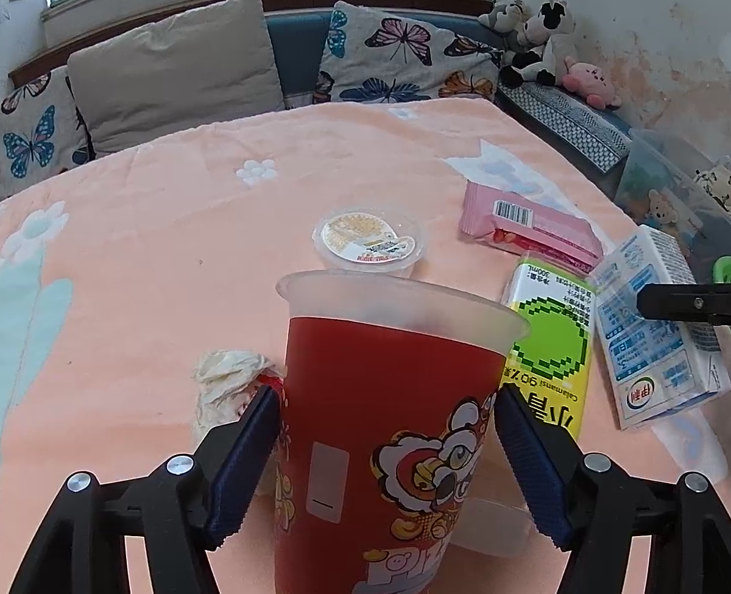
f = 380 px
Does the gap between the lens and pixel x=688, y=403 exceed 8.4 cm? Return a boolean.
true
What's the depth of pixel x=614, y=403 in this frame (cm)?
approx. 18.8 cm
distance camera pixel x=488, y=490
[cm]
approx. 12.4 cm
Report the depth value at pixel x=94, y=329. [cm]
approx. 20.9 cm
